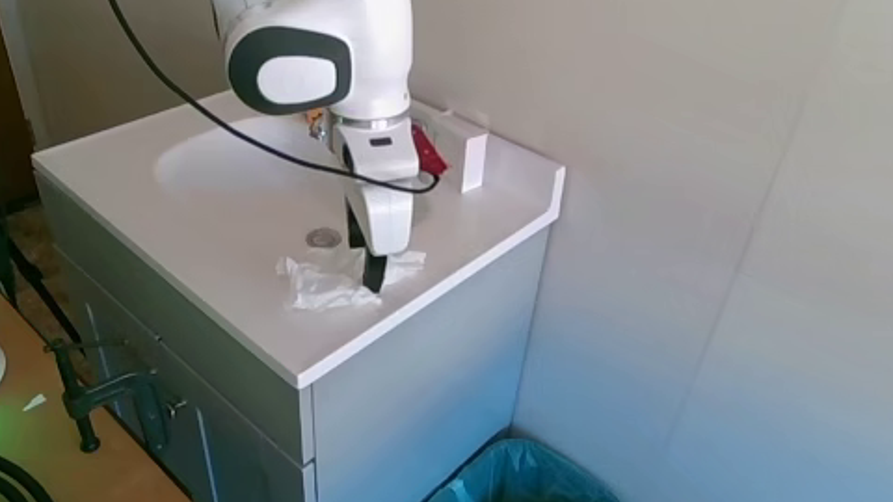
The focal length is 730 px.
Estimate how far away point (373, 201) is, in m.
0.694
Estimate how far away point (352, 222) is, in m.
0.858
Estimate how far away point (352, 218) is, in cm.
85.5
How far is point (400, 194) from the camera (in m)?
0.700
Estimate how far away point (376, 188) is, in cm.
69.6
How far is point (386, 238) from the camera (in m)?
0.715
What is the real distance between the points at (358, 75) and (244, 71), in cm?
10.4
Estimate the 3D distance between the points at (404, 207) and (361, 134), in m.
0.081
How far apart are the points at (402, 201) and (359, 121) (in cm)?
8.7
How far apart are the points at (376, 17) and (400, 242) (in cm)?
21.5
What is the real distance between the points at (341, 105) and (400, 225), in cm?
13.0
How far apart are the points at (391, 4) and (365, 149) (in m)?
0.134
